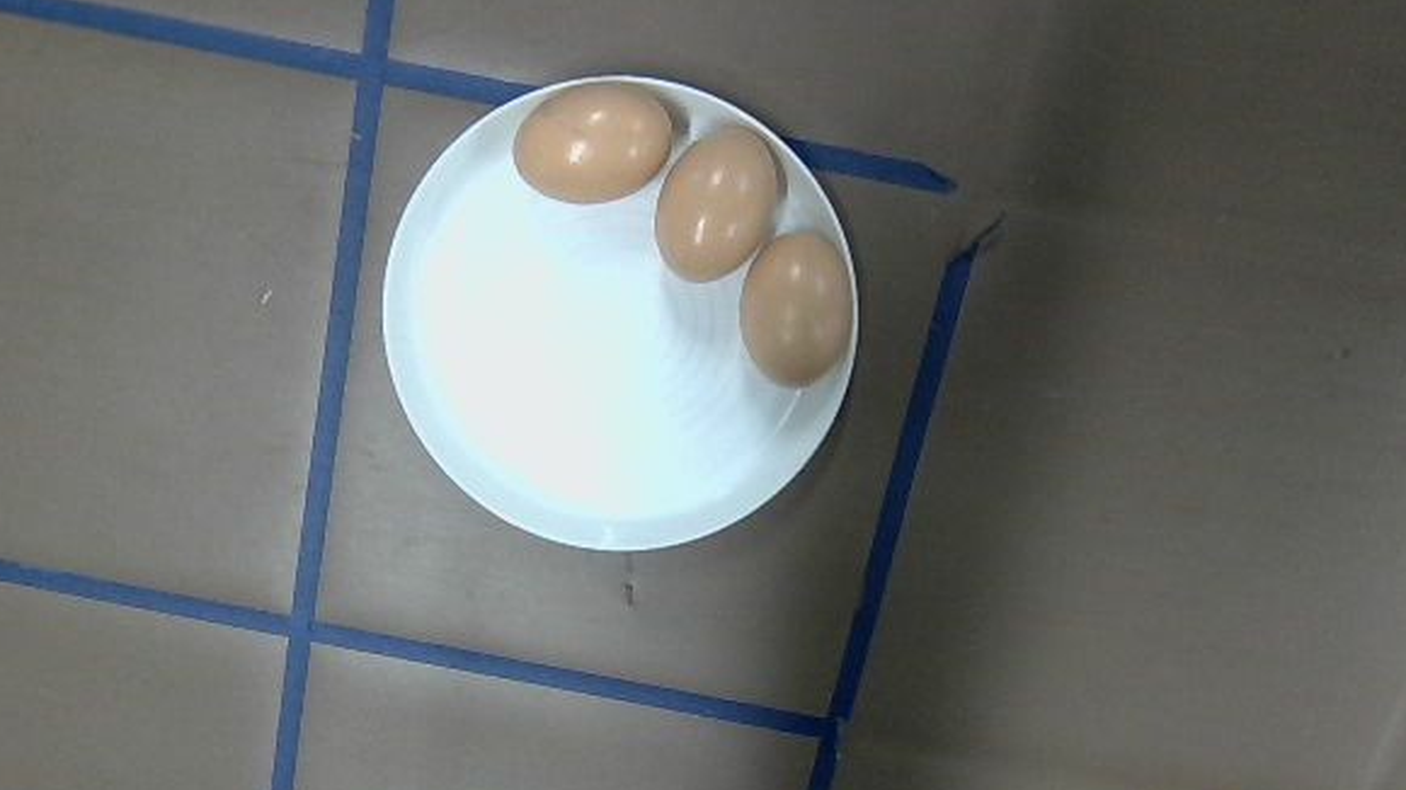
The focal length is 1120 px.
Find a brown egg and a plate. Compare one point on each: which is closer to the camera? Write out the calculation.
Brown egg: at (721, 185), depth ≈ 39.5 cm
Plate: at (580, 384), depth ≈ 45.0 cm
Comparison: 39.5 < 45.0
Closer: brown egg
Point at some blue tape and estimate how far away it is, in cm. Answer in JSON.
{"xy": [328, 633], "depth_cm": 48.5}
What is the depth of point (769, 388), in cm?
44.6
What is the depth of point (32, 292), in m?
0.453
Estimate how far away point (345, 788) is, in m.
0.503
